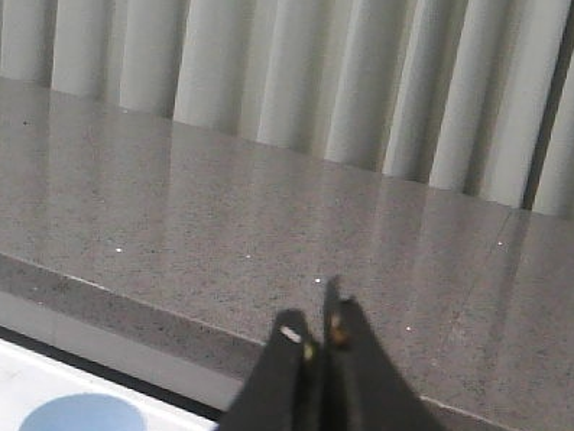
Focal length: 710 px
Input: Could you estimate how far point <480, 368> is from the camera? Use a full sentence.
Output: Point <480, 368> lies at roughly 63.2 centimeters from the camera.
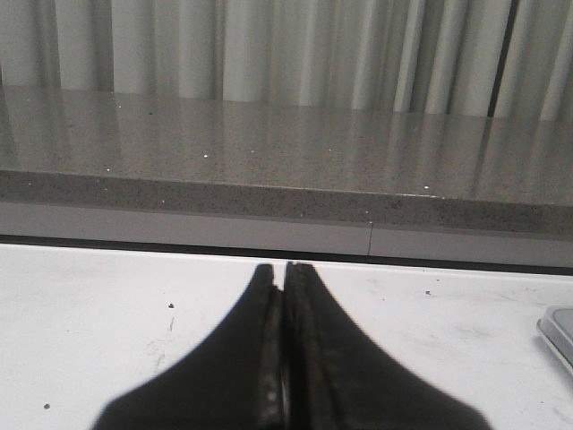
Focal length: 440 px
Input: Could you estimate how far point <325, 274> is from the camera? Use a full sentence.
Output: Point <325, 274> lies at roughly 52.3 centimeters from the camera.
